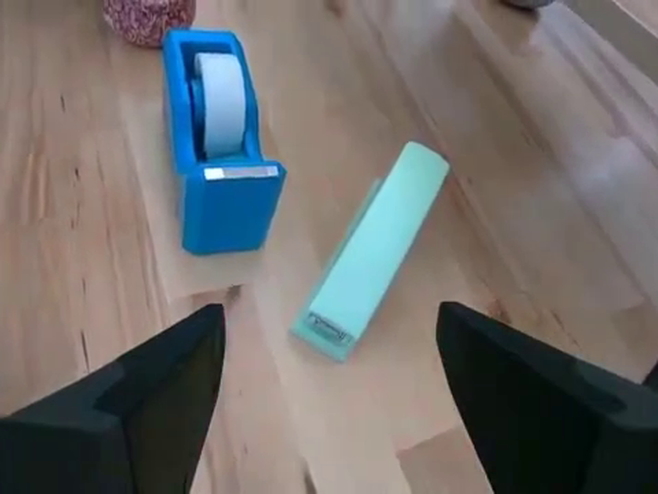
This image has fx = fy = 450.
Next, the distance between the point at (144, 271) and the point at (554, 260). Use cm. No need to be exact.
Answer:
27 centimetres
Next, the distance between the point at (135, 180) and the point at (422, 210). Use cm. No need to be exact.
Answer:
16 centimetres
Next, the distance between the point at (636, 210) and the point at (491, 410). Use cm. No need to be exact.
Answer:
36 centimetres
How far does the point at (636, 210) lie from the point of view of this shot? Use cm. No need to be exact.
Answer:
37 centimetres, roughly.
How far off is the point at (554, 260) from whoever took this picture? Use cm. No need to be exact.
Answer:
That's 32 centimetres.
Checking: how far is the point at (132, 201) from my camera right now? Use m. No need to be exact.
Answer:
That's 0.24 metres.
